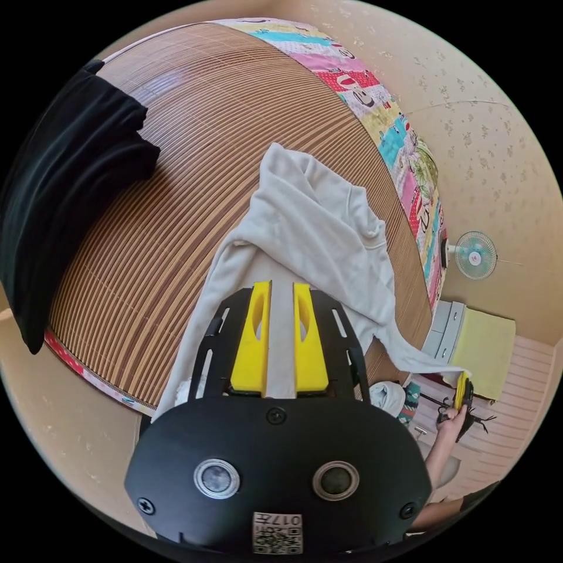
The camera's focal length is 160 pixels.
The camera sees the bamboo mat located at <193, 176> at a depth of 0.175 m.
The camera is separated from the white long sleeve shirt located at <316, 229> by 0.267 m.
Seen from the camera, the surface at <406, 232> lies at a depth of 0.517 m.
